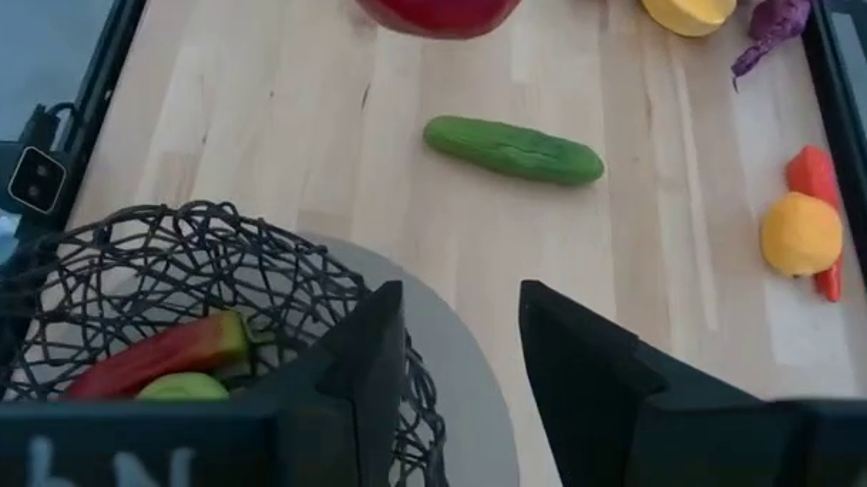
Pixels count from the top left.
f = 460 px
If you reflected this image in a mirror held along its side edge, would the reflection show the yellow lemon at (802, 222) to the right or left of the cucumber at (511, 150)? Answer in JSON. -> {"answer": "left"}
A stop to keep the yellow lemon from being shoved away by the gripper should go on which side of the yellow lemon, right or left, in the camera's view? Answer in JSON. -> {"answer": "right"}
